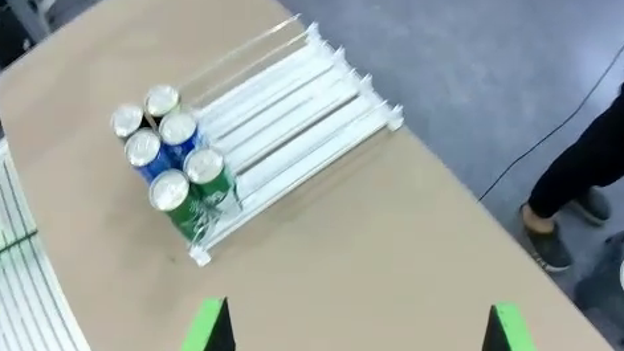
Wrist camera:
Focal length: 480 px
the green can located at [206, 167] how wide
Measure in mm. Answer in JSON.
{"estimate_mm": 47}
